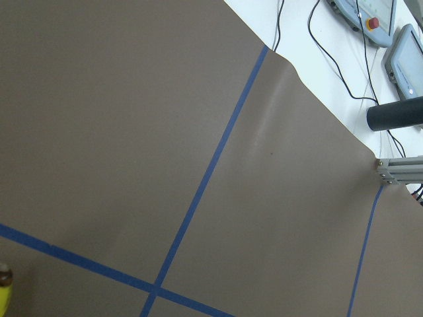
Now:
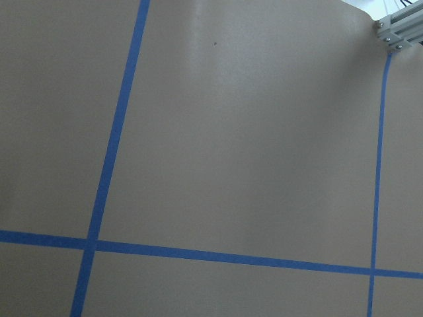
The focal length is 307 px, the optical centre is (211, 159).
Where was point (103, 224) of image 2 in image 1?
[167, 276]
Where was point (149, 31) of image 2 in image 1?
[231, 137]
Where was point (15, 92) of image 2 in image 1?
[139, 163]
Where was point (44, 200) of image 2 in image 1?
[135, 248]
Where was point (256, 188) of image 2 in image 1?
[273, 271]
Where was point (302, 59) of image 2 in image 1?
[323, 177]
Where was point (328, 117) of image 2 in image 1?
[332, 225]
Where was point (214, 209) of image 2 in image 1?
[242, 281]
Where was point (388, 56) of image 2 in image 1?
[381, 186]
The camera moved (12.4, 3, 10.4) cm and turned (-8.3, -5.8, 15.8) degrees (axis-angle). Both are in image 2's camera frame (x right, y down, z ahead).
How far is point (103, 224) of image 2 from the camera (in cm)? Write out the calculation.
In image 1: (167, 276)
Lens distortion: small
With the camera's turn undone = (167, 276) rotated by (8.3, 5.8, -15.8) degrees = (225, 230)
Shift in x = 225 − 103 = 122 px
Pixels from centre = 225 − 211 = 14 px
Depth = (focal length × move right − pixels from centre × move ahead) / shift = (307 × 12.4 − 14 × 10.4) / 122 = (3806.8 − 145.6) / 122 = 3661.2 / 122 = 30.0 cm
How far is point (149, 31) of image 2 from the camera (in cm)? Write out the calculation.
In image 1: (231, 137)
Lens distortion: small
With the camera's turn undone = (231, 137) rotated by (8.3, 5.8, -15.8) degrees = (250, 82)
Shift in x = 250 − 149 = 101 px
Pixels from centre = 250 − 211 = 39 px
Depth = (focal length × move right − pixels from centre × move ahead) / shift = (307 × 12.4 − 39 × 10.4) / 101 = (3806.8 − 405.6) / 101 = 3401.2 / 101 = 33.7 cm
